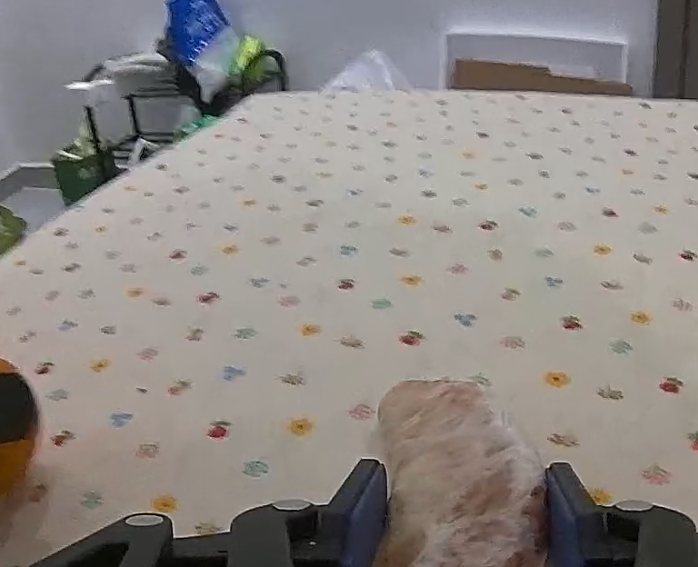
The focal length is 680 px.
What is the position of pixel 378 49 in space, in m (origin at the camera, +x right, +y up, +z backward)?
(0.065, 0.632, -1.766)

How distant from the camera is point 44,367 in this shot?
0.253 meters

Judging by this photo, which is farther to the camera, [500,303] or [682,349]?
[500,303]

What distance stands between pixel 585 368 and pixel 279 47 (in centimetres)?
182.9

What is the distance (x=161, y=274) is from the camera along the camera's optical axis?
0.304m

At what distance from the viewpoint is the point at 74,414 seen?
0.227 m

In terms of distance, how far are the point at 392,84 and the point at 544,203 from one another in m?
1.377

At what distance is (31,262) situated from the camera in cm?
33.5

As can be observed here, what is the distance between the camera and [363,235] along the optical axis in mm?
311

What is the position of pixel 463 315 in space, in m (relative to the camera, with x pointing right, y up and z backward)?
(0.042, -0.012, -0.248)

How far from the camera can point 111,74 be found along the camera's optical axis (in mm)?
1888

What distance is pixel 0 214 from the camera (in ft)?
7.868

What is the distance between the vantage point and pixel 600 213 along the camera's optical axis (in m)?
0.302

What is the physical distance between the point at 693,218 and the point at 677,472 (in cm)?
16.3

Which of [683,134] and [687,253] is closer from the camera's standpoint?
[687,253]

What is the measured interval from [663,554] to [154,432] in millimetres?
174

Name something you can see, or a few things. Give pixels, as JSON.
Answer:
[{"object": "film-wrapped fruit", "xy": [454, 518]}]

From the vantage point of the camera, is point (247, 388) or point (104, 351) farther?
point (104, 351)
